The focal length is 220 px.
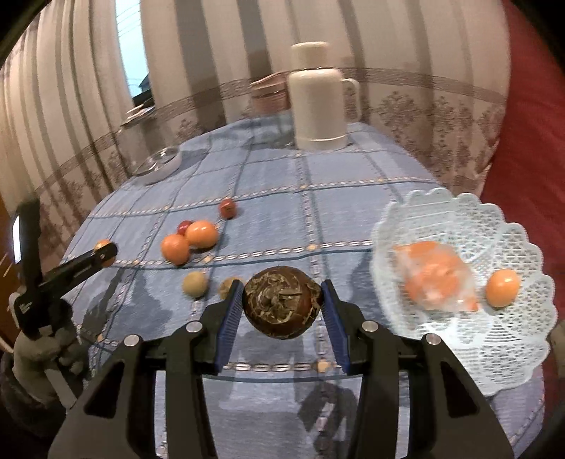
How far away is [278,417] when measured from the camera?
112 millimetres

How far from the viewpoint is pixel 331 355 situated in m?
0.147

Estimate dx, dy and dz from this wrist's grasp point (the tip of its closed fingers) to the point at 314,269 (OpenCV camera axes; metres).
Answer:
(0.034, 0.003, 0.086)

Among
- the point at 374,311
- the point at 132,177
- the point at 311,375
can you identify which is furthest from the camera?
the point at 132,177

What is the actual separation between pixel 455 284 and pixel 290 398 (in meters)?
0.149

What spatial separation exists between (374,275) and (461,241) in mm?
156

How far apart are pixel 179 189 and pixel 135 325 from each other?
299 mm

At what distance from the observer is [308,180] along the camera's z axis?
34.7 cm

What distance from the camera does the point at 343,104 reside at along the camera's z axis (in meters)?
0.387

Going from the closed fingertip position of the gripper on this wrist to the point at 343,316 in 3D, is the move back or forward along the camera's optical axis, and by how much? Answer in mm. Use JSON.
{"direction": "back", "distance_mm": 46}

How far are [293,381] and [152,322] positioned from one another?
6.35 inches

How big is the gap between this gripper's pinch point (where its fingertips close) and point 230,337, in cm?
5.1

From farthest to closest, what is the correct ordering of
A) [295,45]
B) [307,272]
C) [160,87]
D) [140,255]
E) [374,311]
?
[160,87] > [295,45] > [140,255] > [307,272] > [374,311]

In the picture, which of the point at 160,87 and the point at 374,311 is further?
the point at 160,87

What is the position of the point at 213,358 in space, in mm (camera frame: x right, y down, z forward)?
(-23, 44, 63)

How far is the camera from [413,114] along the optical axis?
1.902 feet

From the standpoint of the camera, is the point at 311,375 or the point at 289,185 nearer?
the point at 311,375

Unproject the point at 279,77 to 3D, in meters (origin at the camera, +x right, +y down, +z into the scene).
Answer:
(-0.002, -0.327, 0.379)

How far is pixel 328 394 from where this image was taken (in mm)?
121

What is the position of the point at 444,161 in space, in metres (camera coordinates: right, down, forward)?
(0.613, -0.258, 0.606)

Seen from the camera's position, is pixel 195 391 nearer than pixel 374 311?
Yes

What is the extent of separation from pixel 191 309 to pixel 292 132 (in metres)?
0.439

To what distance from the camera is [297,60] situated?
33.8 cm

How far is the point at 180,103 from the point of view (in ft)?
1.833

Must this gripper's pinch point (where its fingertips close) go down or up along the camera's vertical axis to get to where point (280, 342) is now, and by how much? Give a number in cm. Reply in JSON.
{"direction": "down", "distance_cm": 5.6}

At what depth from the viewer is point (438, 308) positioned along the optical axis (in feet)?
0.392

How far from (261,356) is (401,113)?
2.263 ft
